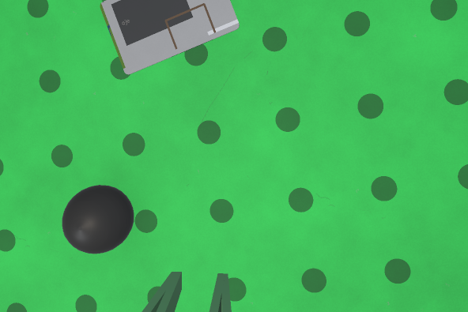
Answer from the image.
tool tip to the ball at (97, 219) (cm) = 12.5
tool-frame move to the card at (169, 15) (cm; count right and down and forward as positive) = -4.3, -10.0, 15.2
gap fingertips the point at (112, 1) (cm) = 20.9
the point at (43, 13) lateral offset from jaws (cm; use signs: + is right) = -13.5
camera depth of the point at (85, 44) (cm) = 26.6
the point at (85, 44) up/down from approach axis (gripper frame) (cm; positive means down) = -8.1
